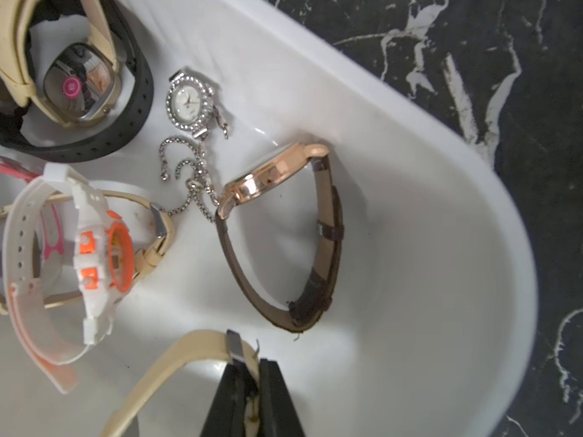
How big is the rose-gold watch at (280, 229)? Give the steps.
Real size ≈ 6.9 cm
Edges: (266, 161), (303, 331)
Apparent size = √((303 − 266)² + (331 − 161)²) = 174 px
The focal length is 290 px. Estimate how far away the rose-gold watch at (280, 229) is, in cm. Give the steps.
Depth = focal length × real size / apparent size = 290 × 6.9 / 174 = 11.5 cm
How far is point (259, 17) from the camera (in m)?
0.088
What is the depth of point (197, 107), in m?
0.140
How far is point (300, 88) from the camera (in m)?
0.104
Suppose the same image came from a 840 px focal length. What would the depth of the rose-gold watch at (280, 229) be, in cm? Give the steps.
Depth = focal length × real size / apparent size = 840 × 6.9 / 174 = 33.3 cm
